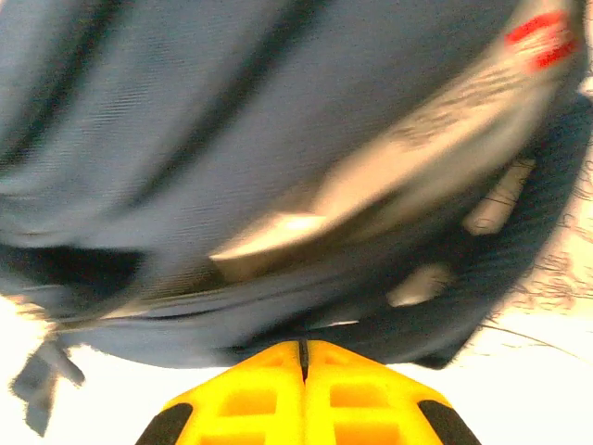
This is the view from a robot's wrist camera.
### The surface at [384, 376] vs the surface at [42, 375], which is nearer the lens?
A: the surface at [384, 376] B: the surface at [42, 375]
A

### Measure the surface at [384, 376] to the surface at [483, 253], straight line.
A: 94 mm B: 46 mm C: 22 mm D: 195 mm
A

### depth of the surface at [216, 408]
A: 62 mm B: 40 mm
A

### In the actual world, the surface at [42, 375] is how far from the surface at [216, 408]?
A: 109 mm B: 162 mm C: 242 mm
C

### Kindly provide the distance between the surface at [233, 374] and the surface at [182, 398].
11 mm.

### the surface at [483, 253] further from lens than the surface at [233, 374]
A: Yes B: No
A

